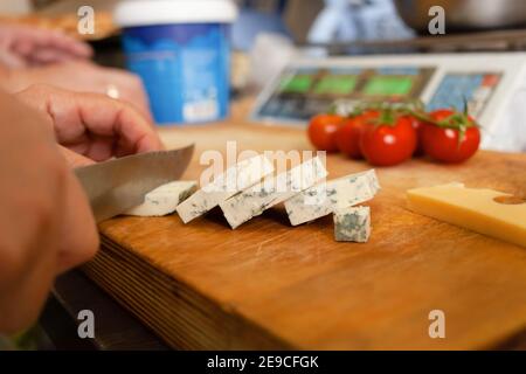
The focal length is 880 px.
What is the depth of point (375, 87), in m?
0.87
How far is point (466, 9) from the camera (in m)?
0.80
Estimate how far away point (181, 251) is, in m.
0.52
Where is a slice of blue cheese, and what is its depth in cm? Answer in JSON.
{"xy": [271, 192], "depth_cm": 54.0}
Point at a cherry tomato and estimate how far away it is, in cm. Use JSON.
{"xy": [450, 138], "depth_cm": 67.5}
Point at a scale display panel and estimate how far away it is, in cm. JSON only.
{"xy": [337, 85], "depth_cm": 91.5}
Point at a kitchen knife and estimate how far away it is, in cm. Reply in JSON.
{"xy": [130, 179], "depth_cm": 57.1}
